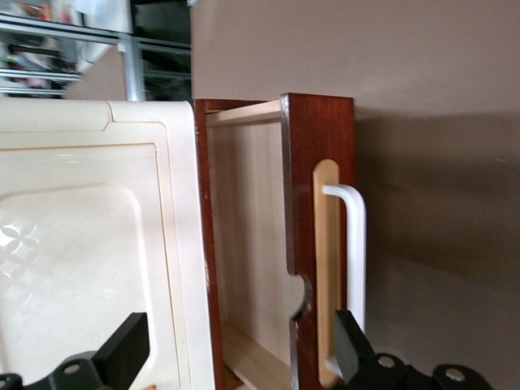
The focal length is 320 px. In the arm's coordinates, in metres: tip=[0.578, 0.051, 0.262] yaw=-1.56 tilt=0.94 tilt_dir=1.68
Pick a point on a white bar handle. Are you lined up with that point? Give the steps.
White bar handle: at (355, 244)
Spot straight below the gripper: (458, 211)
Offset right in the picture ≈ -0.015 m
Offset up in the picture ≈ -0.004 m
Picture right, in the arm's axes = (cos(yaw), sin(yaw)) = (cos(-1.56), sin(-1.56)) = (0.011, -1.000)
Picture up, in the arm's axes = (-sin(yaw), cos(yaw)) = (1.000, 0.011)
Move = offset right · picture right + offset up · picture up = -0.015 · (0.011, -1.000) + (-0.004) · (1.000, 0.011) = (-0.004, 0.015) m
Target = tip + move = (0.578, 0.051) + (-0.004, 0.015) = (0.574, 0.066) m
Distance to move = √((-0.004)² + 0.015²) = 0.016 m
Lined up (within 0.02 m)? 0.016 < 0.02, so yes
